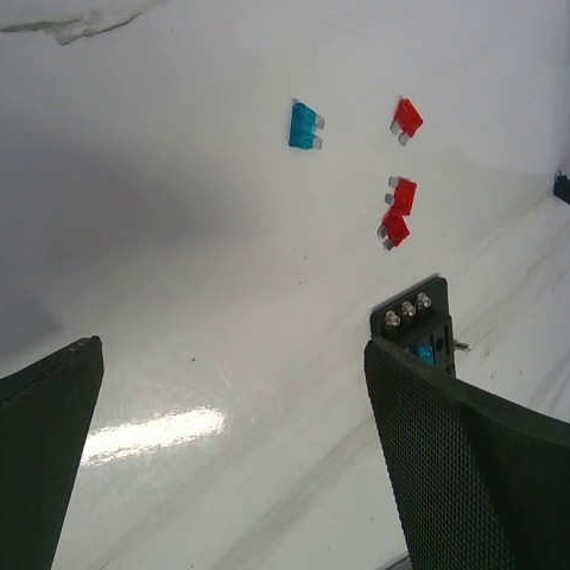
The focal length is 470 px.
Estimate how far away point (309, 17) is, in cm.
20.6
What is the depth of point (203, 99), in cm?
18.0
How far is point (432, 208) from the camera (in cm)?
28.0
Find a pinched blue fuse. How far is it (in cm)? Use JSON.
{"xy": [305, 121], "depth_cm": 20.8}
